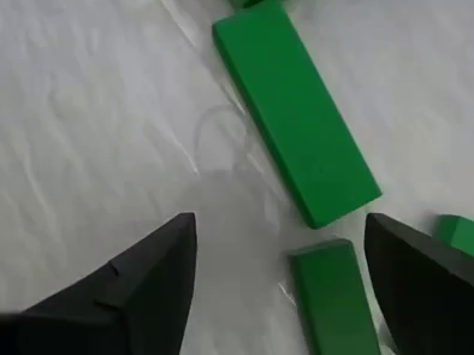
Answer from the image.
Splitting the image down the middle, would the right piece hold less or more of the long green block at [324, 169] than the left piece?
more
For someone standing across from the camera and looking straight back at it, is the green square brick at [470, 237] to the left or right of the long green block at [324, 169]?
left
